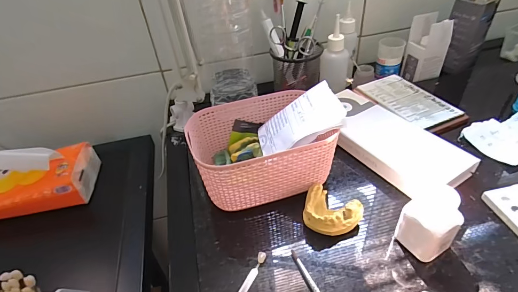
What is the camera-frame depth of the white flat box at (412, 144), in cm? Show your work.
Opposite edges: (336, 95), (475, 170)
True span across the view ≈ 21.9 cm
Span in the image = √((475 - 336)² + (170 - 95)²) = 158 px
Focal length ≈ 310 px
Depth = focal length × true span / span in the image = 310 × 21.9 / 158 = 43.0 cm
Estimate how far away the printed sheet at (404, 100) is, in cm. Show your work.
Opposite edges: (355, 88), (468, 118)
True span across the view ≈ 18.8 cm
Span in the image = √((468 - 355)² + (118 - 88)²) = 117 px
Depth = focal length × true span / span in the image = 310 × 18.8 / 117 = 49.8 cm
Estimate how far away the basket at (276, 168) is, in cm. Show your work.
Opposite edges: (196, 166), (339, 129)
True span across the view ≈ 18.5 cm
Span in the image = √((339 - 196)² + (166 - 129)²) = 148 px
Depth = focal length × true span / span in the image = 310 × 18.5 / 148 = 38.8 cm
